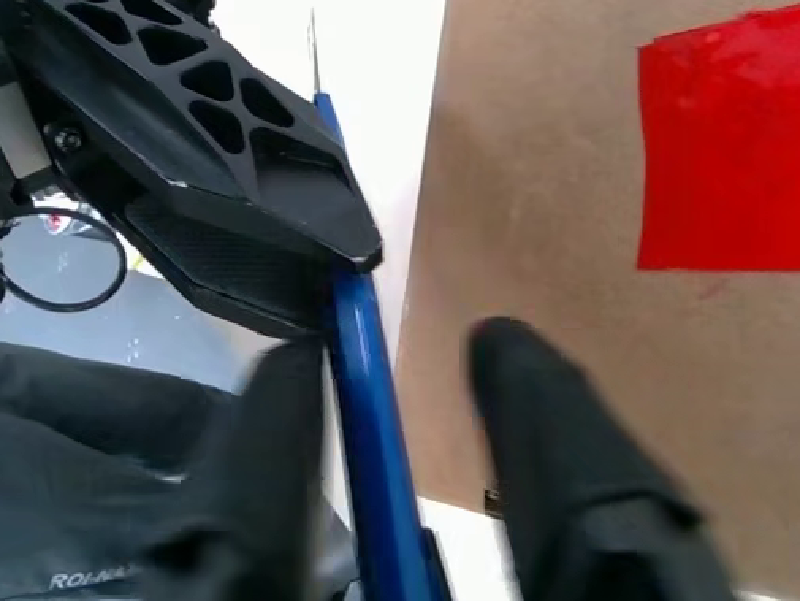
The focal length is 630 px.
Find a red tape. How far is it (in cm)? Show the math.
Position in the image: (765, 105)
Endpoints: (764, 13), (764, 270)
Span in the image = 270 - 13 = 257 px
True span ≈ 4.3 cm
Depth = focal length · true span / span in the image = 630 · 4.3 / 257 = 10.5 cm
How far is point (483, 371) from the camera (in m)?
0.088
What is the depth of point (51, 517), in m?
0.624
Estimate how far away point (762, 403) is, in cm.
9.5
